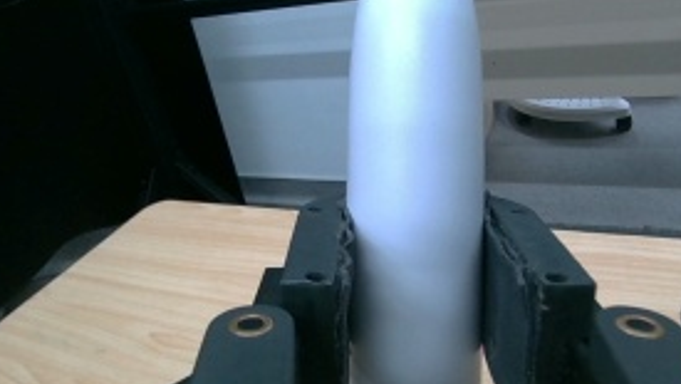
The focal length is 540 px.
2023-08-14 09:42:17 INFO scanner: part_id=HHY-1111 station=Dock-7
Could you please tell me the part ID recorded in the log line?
The part ID is HHY-1111.
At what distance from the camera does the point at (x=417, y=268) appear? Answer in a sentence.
The point at (x=417, y=268) is at a depth of 8.9 centimetres.
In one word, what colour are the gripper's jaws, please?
Black
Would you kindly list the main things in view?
I can see a tall, smooth, rounded white object held between gripper jaws, a wood-grain tabletop, and a pale panel and a small whitish object in the background.
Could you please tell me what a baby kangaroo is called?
A baby kangaroo is called a joey.
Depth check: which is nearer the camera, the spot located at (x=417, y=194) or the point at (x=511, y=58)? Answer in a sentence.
Between the spot located at (x=417, y=194) and the point at (x=511, y=58), the one closer to the camera is the spot located at (x=417, y=194).
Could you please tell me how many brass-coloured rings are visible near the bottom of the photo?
There are two brass-coloured rings.
